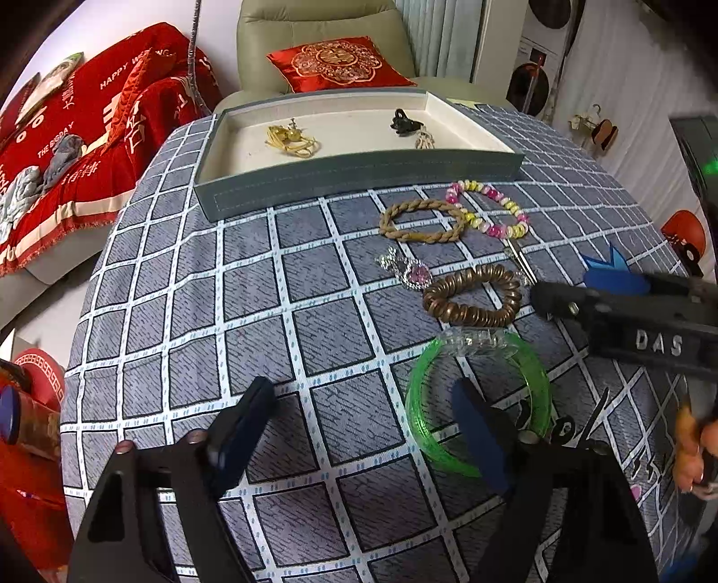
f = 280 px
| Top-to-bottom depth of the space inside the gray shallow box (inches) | 1.2 inches |
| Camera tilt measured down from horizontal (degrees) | 55° |
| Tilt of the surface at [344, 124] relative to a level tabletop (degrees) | 1° |
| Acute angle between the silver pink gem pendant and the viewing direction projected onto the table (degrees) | 38° |
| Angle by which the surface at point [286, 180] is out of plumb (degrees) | 3° |
